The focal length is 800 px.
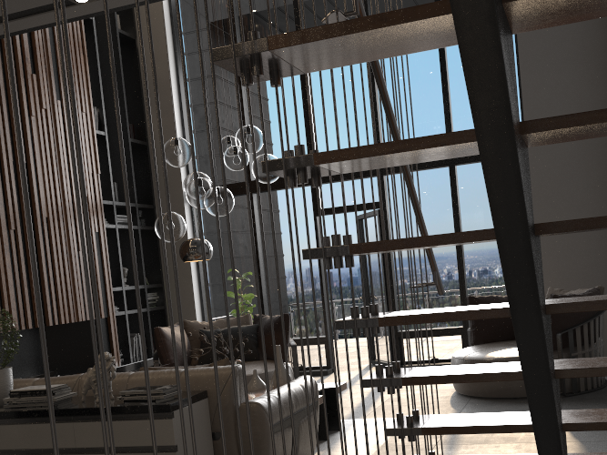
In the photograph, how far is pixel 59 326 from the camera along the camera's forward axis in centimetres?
854

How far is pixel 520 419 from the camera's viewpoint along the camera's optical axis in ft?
9.16

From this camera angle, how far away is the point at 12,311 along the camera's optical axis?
7389 mm

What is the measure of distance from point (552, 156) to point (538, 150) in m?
0.17

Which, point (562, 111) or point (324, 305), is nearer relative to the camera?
point (562, 111)

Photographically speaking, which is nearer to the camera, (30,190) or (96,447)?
(96,447)

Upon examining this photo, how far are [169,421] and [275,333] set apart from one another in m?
4.37

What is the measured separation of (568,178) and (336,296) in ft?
64.0

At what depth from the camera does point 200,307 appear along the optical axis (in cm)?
1044

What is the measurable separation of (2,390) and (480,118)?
3537 mm

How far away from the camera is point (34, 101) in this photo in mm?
8181

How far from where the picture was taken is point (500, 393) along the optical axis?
22.5ft

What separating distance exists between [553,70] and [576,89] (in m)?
0.33

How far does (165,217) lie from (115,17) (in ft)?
16.4

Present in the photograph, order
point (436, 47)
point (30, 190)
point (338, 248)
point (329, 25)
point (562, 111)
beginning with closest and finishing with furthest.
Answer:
1. point (329, 25)
2. point (436, 47)
3. point (338, 248)
4. point (30, 190)
5. point (562, 111)

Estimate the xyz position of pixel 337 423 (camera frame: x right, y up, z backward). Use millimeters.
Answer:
(265, -1540, -6136)

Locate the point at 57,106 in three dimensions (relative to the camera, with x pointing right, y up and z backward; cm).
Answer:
(-257, 126, -856)

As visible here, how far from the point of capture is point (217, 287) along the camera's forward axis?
10.5 meters

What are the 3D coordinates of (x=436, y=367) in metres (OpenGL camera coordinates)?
(0.47, -0.50, -2.79)

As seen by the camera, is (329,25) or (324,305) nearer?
(329,25)

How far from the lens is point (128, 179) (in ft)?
33.1

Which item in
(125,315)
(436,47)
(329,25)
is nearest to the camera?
(329,25)

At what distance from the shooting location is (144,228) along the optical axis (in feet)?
33.4
